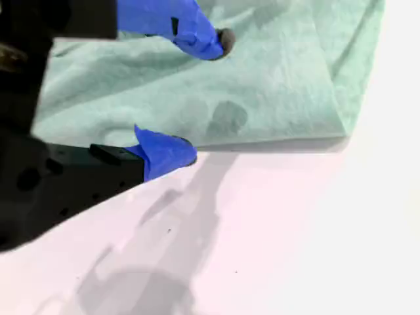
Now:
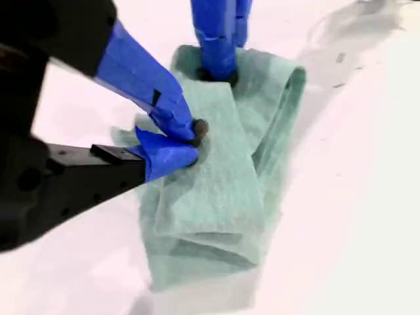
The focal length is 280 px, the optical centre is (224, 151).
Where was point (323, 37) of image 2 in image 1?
out of view
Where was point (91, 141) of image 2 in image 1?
hidden
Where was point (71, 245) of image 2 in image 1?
out of view
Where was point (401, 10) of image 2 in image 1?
out of view
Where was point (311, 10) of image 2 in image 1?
out of view
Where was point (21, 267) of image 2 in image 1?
out of view
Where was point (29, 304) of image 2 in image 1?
out of view
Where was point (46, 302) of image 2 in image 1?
out of view
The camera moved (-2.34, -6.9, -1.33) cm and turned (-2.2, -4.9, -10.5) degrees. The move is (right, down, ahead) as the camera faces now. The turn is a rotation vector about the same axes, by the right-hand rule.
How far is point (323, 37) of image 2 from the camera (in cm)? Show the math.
Same point in image 1: out of view, so can't triangulate
Estimated depth: about 24.3 cm
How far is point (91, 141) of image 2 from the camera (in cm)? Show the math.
Same point in image 1: hidden, so can't triangulate
Estimated depth: about 28.8 cm
